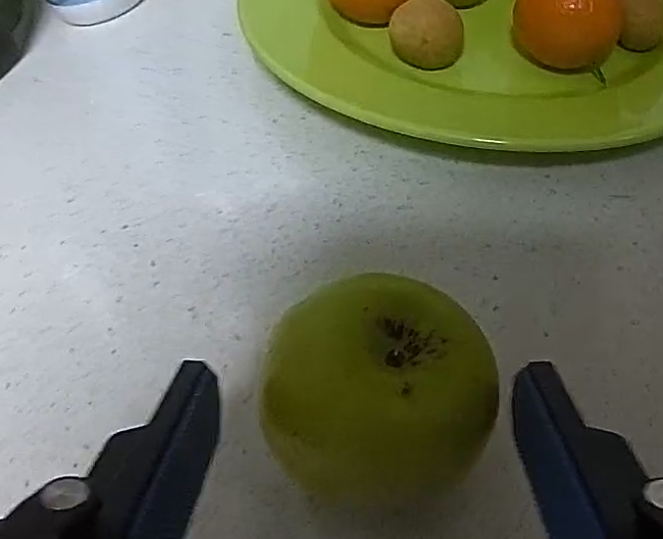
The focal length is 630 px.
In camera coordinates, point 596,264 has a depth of 171 mm.
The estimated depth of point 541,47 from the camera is 203 mm.
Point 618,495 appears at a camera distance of 75 mm.
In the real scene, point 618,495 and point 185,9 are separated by 282 mm, point to point.
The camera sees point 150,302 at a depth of 180 mm.
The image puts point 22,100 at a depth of 252 mm.
